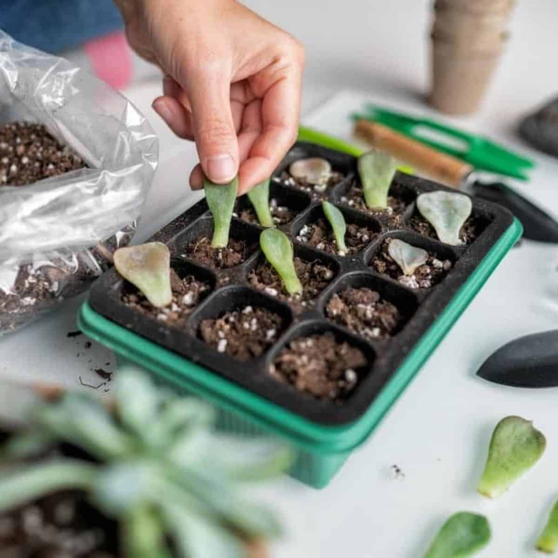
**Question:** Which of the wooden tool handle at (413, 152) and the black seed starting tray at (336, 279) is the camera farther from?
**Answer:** The wooden tool handle

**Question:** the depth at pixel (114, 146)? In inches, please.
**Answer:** 21.7 inches

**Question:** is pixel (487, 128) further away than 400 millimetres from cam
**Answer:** Yep

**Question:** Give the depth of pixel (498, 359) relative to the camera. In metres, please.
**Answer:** 0.532 metres

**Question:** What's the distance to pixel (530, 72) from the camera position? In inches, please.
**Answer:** 32.0 inches

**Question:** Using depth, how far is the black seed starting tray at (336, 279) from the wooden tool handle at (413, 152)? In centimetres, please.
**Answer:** 18.5 centimetres

